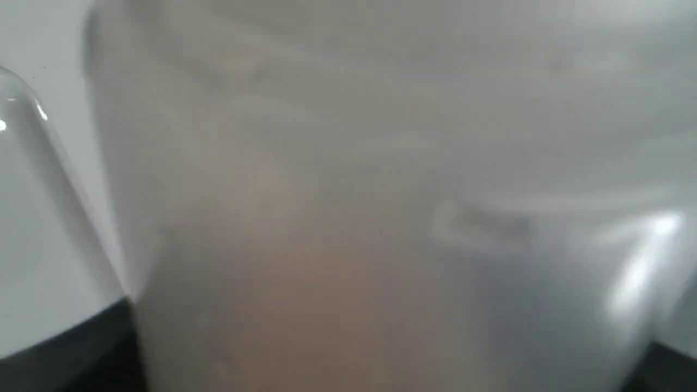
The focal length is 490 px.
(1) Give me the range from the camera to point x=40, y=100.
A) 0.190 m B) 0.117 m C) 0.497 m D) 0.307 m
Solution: D
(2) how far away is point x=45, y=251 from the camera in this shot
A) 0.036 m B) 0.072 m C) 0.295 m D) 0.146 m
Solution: C
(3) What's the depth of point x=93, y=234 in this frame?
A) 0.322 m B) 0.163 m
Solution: A
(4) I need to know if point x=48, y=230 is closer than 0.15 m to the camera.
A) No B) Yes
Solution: A
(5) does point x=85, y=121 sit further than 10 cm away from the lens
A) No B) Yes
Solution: B
